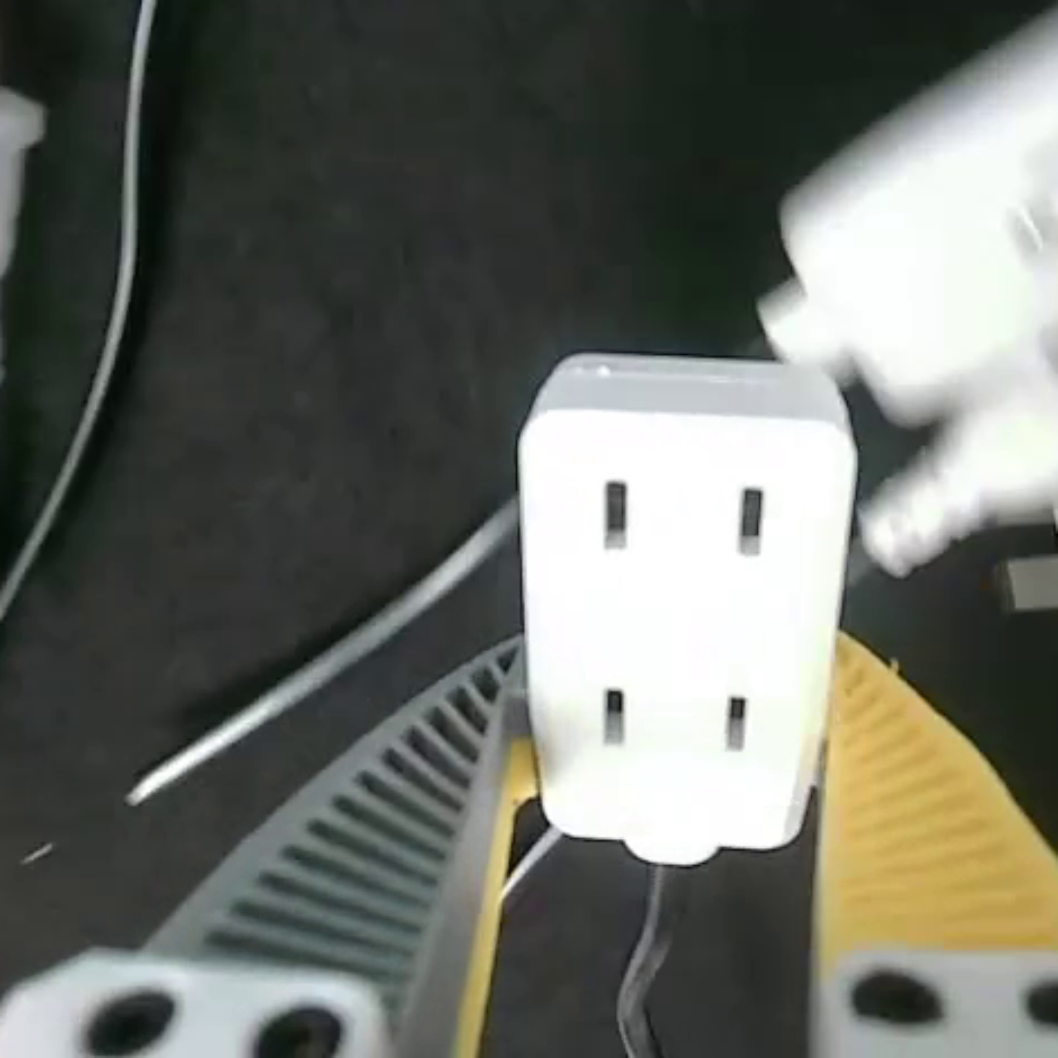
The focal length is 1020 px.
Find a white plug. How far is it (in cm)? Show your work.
Location: (687, 485)
Endpoints: (525, 610), (838, 610)
Size in pixels = 838 - 525 = 313 px
Actual size ~ 3.2 cm
Distance from the camera = focal length * actual size / size in pixels = 1020 * 3.2 / 313 = 10.4 cm
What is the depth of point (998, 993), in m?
0.072
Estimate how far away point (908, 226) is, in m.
0.111
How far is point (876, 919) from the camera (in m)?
0.082
